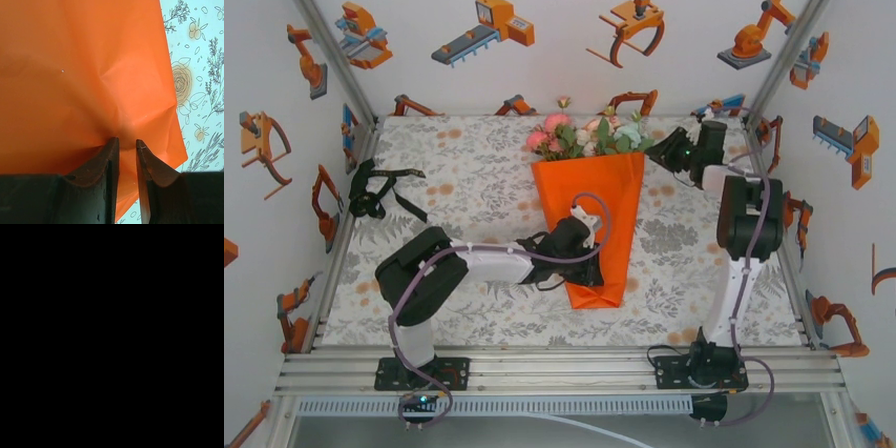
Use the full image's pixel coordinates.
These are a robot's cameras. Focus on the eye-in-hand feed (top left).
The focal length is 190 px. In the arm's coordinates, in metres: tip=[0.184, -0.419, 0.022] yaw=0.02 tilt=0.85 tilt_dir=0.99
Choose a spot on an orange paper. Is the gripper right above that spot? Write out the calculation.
Orange paper: pixel (68, 73)
Where the gripper would land: (126, 141)
Offset right in the picture ≈ -0.043 m
Offset up in the picture ≈ 0.052 m
Picture right, in the arm's axes = (cos(yaw), sin(yaw)) = (cos(0.02), sin(0.02)) = (1.000, 0.020)
Picture up, in the arm's axes = (-sin(yaw), cos(yaw)) = (-0.020, 1.000)
Move = offset right × picture right + offset up × picture up = -0.043 × (1.000, 0.020) + 0.052 × (-0.020, 1.000) = (-0.044, 0.051) m
Target = tip + move = (0.184, -0.419) + (-0.044, 0.051) = (0.140, -0.368) m
Length of the move = √((-0.044)² + 0.051²) = 0.067 m
Lined up (within 0.02 m)? 0.067 ≥ 0.02, so no
